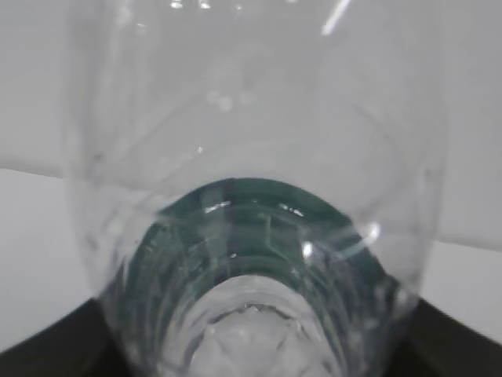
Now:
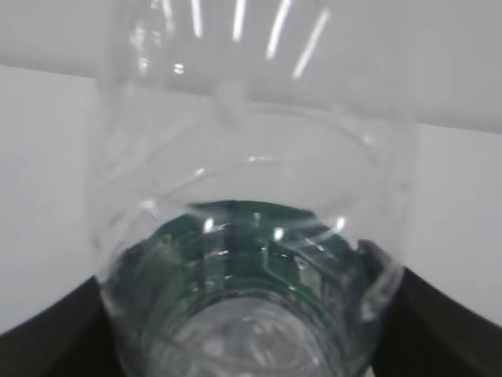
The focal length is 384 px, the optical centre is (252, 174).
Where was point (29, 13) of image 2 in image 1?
[56, 137]
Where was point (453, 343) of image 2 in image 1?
on the gripper
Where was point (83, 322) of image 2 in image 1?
on the gripper
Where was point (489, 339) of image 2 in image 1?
on the gripper
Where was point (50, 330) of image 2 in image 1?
on the gripper
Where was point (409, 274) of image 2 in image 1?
on the gripper
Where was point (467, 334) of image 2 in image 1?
on the gripper
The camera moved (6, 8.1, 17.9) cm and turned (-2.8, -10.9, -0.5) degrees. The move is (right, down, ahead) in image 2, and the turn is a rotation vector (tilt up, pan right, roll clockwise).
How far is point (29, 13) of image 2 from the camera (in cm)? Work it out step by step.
Match in image 1: (56, 137)
Lens distortion: small
Corrected for the turn = (56, 137) rotated by (2.8, 10.9, 0.5) degrees = (140, 120)
Disparity in x = 140 - 29 = 111 px
Pixels from centre = 140 - 252 = -112 px
Depth = (focal length × move right - pixels from centre × move ahead) / disparity = (384 × 6 - (-112) × 17.9) / 111 = (2304 - (-2004.8)) / 111 = 4308.8 / 111 = 38.8 cm
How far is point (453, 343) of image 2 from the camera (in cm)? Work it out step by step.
Match in image 1: it moves with the camera, so can't triangulate
Depth ≈ 6.8 cm
